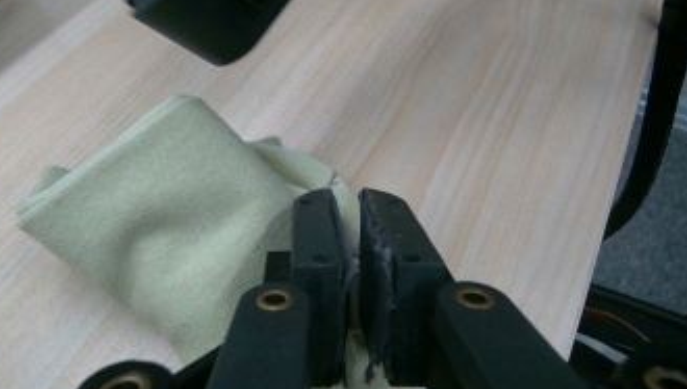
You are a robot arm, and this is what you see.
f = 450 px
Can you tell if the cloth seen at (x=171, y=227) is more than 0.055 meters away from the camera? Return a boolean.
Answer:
true
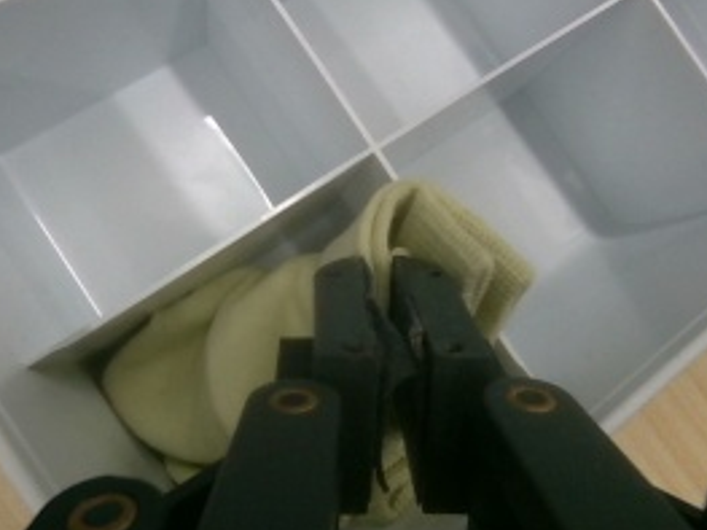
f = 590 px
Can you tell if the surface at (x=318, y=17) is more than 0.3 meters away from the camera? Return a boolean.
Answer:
false
